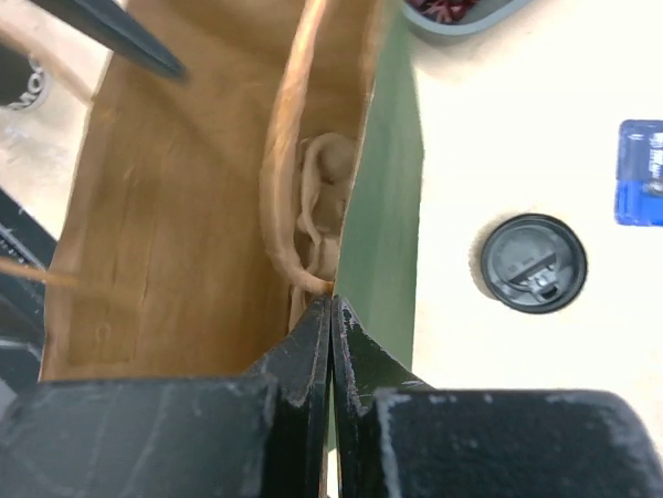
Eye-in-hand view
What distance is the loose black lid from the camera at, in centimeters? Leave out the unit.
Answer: 41.0
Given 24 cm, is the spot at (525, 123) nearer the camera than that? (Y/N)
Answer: N
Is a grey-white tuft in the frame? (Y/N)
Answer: N
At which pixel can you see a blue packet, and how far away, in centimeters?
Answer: (650, 169), 41.8 cm
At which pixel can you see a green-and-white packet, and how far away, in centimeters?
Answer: Green-and-white packet not found
